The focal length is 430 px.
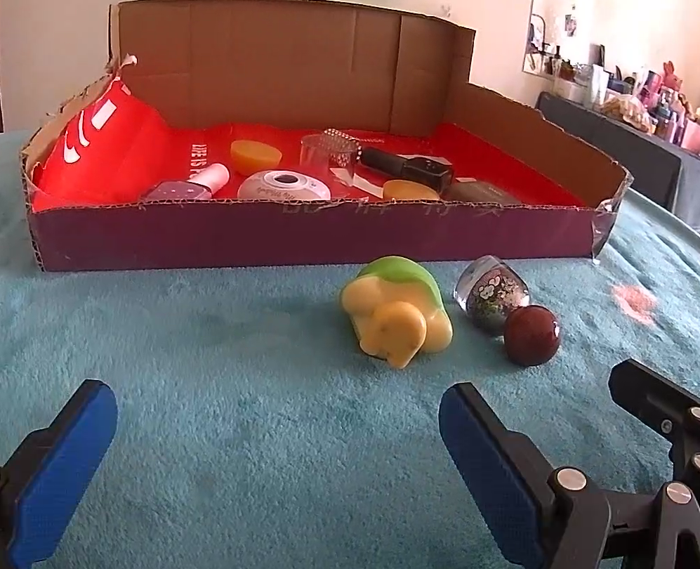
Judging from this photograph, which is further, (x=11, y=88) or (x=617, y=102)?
(x=617, y=102)

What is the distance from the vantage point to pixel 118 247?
17.8 cm

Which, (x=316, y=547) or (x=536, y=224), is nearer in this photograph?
(x=316, y=547)

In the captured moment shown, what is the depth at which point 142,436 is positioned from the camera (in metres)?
0.12

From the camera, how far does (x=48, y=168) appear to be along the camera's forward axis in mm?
161

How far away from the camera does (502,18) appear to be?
1194 mm

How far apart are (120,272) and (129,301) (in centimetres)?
2.5

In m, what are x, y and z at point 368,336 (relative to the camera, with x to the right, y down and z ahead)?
(0.007, 0.019, 0.160)

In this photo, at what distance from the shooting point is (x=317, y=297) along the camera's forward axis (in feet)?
0.66

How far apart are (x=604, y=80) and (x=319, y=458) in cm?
166.6

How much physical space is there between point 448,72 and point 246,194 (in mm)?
326

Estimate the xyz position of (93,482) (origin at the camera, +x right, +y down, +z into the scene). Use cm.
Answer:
(-7.3, 6.0, 10.1)

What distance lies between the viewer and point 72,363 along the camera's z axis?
137mm

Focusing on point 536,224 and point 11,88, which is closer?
point 536,224

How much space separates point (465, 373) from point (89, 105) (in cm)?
28.7

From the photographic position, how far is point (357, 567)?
100mm

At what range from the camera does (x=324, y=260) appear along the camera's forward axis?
221mm
